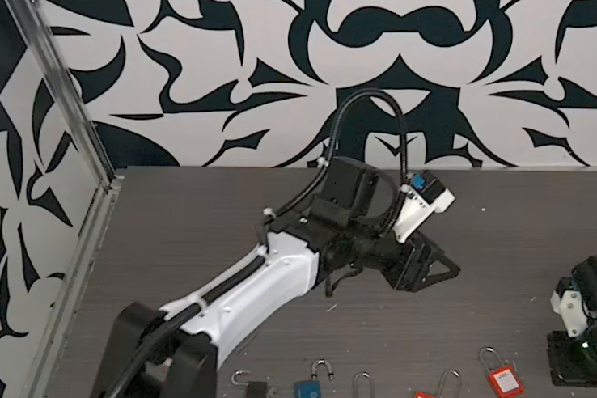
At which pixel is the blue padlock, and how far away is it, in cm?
(311, 391), 92.7 cm
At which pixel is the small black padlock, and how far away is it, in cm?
(252, 391), 94.0 cm
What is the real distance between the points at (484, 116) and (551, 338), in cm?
54.3
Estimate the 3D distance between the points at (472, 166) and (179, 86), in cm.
60.4
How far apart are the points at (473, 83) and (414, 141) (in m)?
0.169
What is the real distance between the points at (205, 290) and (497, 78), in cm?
76.4
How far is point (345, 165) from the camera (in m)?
0.717
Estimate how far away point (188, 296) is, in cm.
53.2
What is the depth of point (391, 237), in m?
0.781
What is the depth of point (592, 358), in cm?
75.4
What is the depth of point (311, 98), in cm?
116.3
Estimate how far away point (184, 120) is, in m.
1.185
